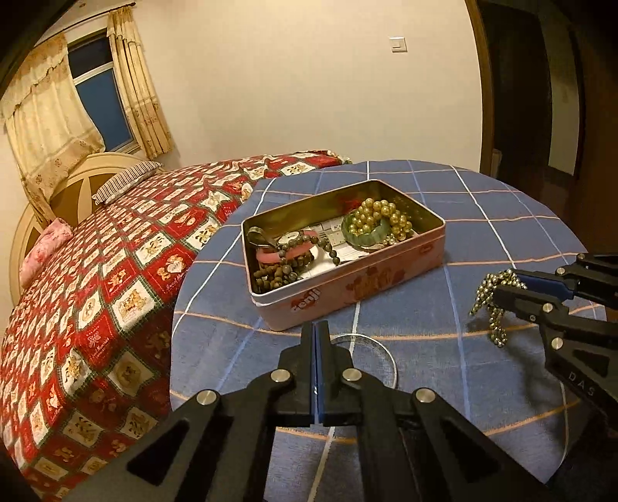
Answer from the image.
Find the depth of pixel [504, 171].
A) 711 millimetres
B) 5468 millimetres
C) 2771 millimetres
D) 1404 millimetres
D
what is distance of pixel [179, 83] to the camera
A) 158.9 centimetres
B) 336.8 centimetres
A
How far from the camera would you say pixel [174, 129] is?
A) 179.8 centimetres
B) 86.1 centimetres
A
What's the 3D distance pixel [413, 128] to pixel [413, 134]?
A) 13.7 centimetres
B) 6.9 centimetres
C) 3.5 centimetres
C
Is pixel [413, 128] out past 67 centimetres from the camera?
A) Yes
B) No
A
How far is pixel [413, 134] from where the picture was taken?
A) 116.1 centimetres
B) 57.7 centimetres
A
